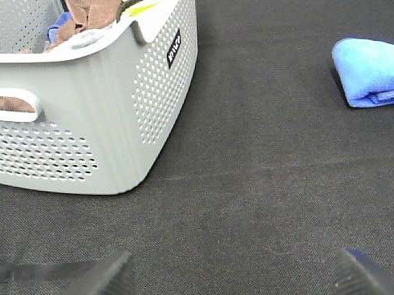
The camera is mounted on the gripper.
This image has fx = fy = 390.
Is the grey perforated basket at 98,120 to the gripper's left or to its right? Confirmed: left.
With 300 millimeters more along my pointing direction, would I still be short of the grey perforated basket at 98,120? nope
